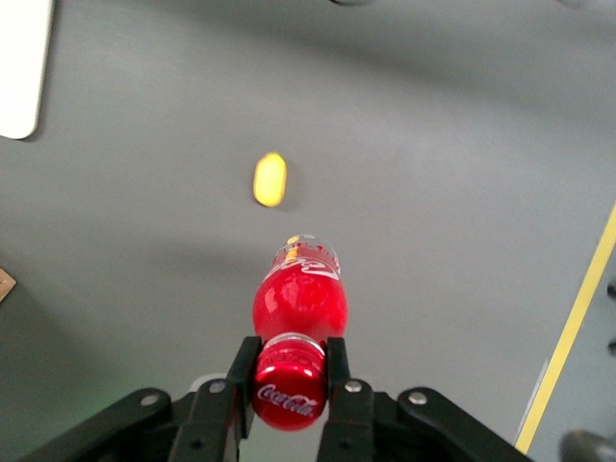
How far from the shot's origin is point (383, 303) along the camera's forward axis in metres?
0.675

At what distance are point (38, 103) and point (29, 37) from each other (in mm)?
105

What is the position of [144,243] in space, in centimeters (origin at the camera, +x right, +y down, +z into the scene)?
(-30.2, 2.3, 66.5)

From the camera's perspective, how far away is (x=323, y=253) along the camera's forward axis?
22.8 cm

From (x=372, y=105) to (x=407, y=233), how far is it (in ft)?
0.745

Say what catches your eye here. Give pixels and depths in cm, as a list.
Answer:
- coke bottle [298,302]: 16.1 cm

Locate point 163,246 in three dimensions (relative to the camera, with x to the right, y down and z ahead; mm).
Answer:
(-268, 28, 665)

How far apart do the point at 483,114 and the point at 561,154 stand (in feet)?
0.500

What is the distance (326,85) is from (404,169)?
19.3 centimetres

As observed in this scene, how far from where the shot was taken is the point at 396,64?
1.989ft

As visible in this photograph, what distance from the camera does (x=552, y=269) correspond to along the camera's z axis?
659 millimetres

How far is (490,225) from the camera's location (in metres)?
0.647

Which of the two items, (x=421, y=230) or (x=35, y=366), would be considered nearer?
(x=421, y=230)

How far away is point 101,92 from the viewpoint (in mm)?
622

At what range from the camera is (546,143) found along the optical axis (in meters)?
0.622

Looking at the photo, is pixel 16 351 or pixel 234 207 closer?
pixel 234 207

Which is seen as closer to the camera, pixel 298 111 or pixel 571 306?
pixel 298 111

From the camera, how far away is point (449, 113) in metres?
0.617
